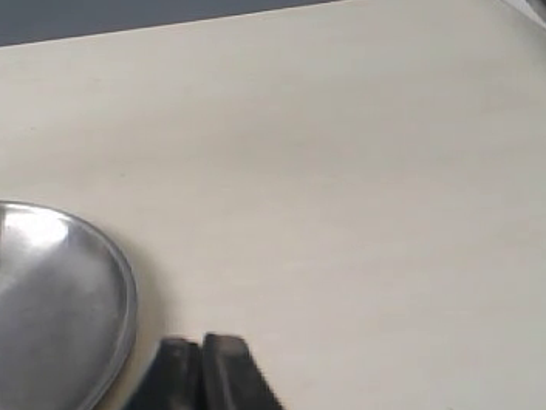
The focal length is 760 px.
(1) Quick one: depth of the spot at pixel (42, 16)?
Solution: Maybe 0.919 metres.
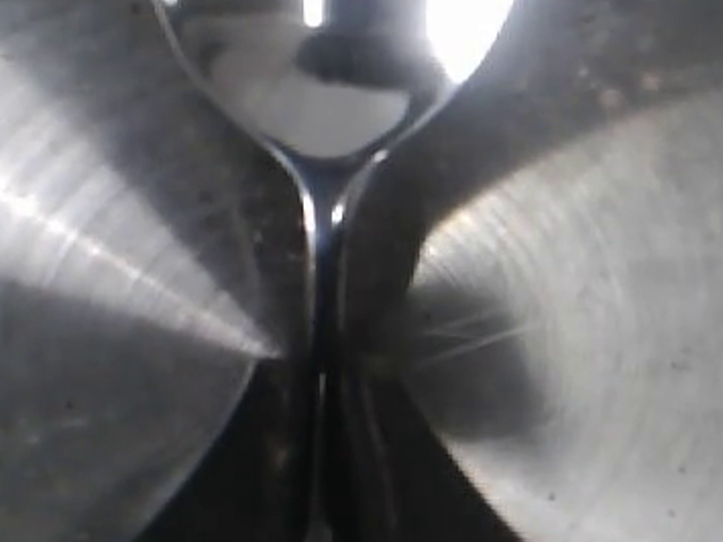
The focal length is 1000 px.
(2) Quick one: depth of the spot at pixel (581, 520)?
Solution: Maybe 0.137 metres.
